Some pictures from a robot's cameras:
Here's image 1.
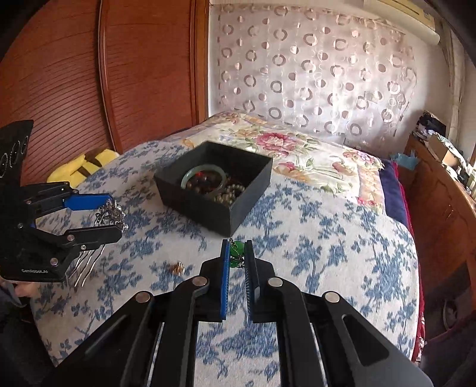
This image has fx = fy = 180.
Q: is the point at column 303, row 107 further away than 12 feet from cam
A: nope
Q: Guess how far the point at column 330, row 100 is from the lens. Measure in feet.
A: roughly 5.1 feet
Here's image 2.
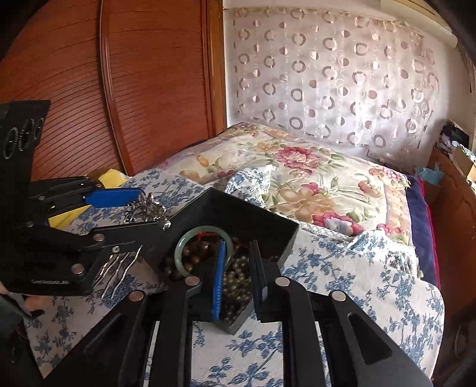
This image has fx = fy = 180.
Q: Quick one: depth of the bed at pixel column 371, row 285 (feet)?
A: roughly 0.6 feet
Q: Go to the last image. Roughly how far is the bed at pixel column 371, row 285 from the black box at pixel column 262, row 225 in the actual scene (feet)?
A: roughly 0.6 feet
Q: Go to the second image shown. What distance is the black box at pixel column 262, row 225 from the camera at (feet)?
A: roughly 0.7 feet
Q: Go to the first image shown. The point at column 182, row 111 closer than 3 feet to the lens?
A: nope
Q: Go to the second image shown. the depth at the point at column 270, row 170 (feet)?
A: roughly 3.0 feet
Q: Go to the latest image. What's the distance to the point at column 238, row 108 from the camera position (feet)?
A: roughly 6.9 feet
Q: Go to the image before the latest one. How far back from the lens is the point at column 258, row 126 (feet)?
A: roughly 4.3 feet
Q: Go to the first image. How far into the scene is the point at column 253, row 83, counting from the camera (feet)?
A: roughly 6.0 feet
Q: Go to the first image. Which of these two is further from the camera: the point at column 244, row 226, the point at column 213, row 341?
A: the point at column 244, row 226
